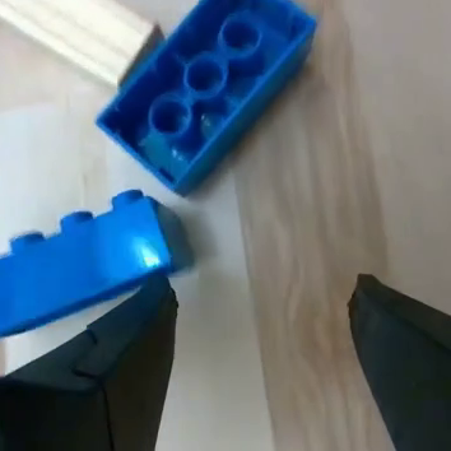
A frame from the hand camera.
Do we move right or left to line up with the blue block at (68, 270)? left
